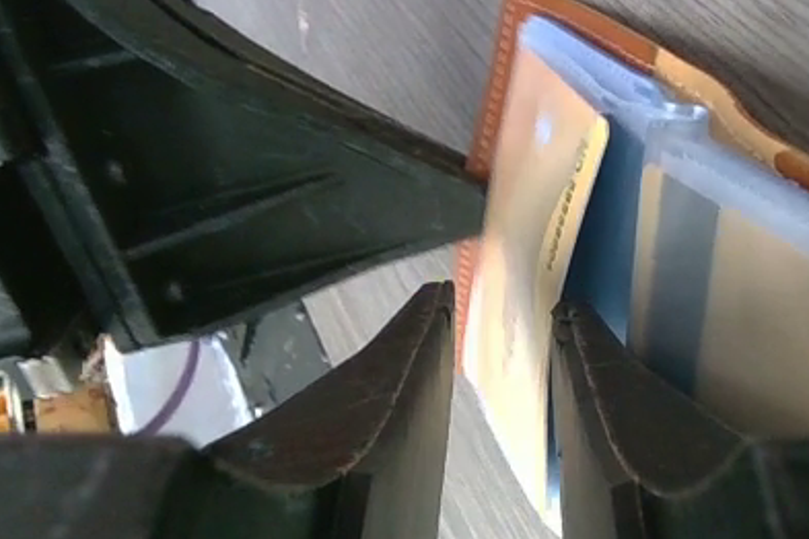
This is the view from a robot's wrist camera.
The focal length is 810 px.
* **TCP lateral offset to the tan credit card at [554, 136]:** Right by 1 centimetre
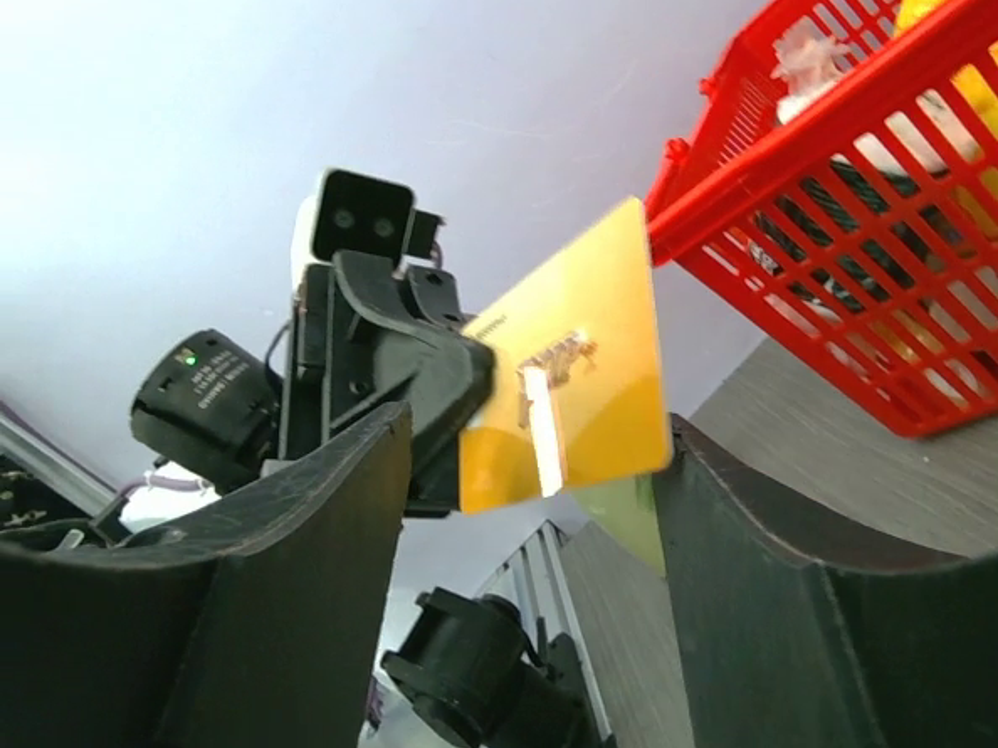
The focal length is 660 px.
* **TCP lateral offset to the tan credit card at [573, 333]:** Right by 1 centimetre
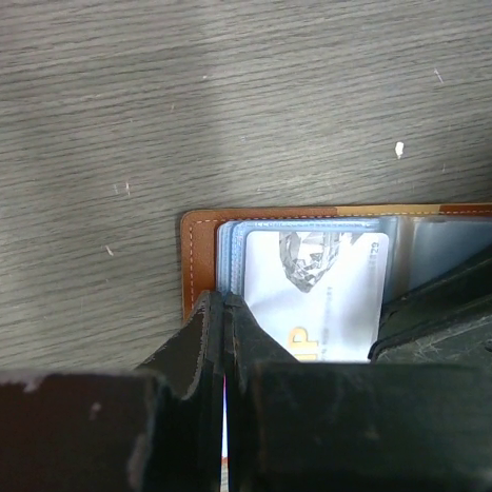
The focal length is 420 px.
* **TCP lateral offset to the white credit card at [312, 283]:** Right by 3 centimetres
